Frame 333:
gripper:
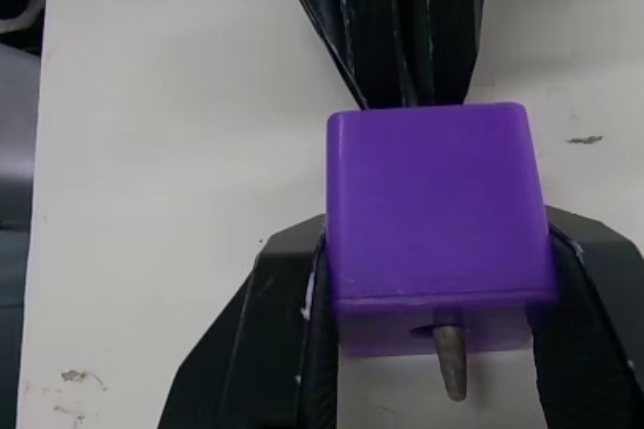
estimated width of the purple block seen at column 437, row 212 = 0.028 m.
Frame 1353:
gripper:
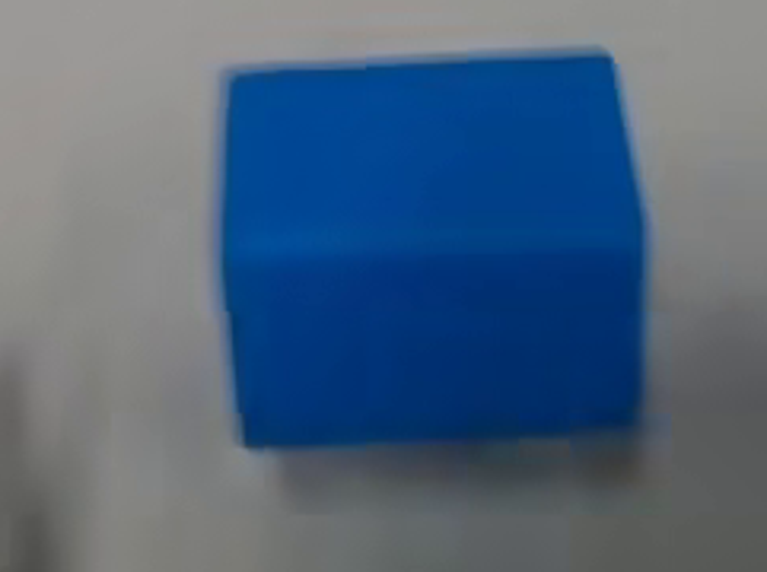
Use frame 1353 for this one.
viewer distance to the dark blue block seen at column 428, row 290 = 0.088 m.
